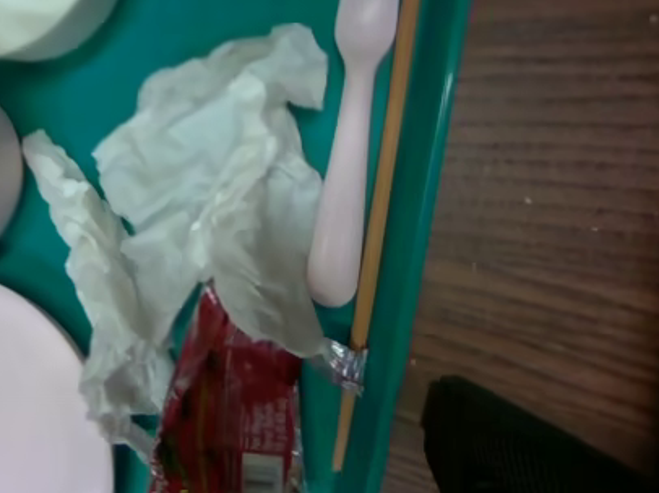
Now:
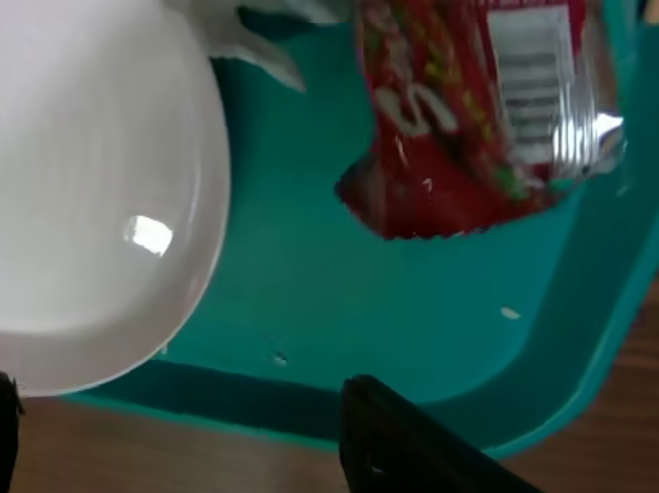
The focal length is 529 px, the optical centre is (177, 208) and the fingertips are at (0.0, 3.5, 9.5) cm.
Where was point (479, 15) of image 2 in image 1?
[238, 454]
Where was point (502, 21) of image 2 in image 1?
[250, 459]
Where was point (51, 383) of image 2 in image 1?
out of view
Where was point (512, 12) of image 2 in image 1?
[256, 454]
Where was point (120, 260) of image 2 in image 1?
out of view
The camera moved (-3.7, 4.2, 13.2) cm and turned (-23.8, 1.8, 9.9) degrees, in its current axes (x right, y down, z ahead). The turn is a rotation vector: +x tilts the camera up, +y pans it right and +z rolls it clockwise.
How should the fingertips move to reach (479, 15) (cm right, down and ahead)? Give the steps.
Same point in image 1: (238, 454)
Lens distortion: small
With the camera's turn undone = (238, 454) rotated by (23.8, -1.8, -9.9) degrees = (236, 208)
Shift in x = 236 - 479 = -243 px
Pixels from centre = 236 - 177 = 59 px
Depth = (focal length * move right - pixels from centre * move ahead) / shift = (529 * (-3.7) - 59 * 13.2) / (-243) = (-1957.3 - 778.8) / (-243) = -2736.1 / (-243) = 11.3 cm
Right of the camera = (x - centre x) * depth / focal length = (479 - 177) * 11.3 / 529 = 6.5 cm
Down from the camera = (y - centre y) * depth / focal length = (15 - 208) * 11.3 / 529 = -4.1 cm
Offset = (right, down, depth) - fingertips = (6.5, -4.1, 11.3) - (0.0, 3.5, 9.5) = (6.5, -7.6, 1.8) cm
Between the fingers? no
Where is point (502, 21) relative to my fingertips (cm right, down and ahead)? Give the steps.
Same point in image 1: (250, 459)
Lens distortion: small
With the camera's turn undone = (250, 459) rotated by (23.8, -1.8, -9.9) degrees = (247, 210)
Shift in x = 247 - 502 = -255 px
Pixels from centre = 247 - 177 = 70 px
Depth = (focal length * move right - pixels from centre * move ahead) / shift = (529 * (-3.7) - 70 * 13.2) / (-255) = (-1957.3 - 924) / (-255) = -2881.3 / (-255) = 11.3 cm
Right of the camera = (x - centre x) * depth / focal length = (502 - 177) * 11.3 / 529 = 6.9 cm
Down from the camera = (y - centre y) * depth / focal length = (21 - 208) * 11.3 / 529 = -4.0 cm
Offset = (right, down, depth) - fingertips = (6.9, -4.0, 11.3) - (0.0, 3.5, 9.5) = (6.9, -7.5, 1.8) cm
Between the fingers? no
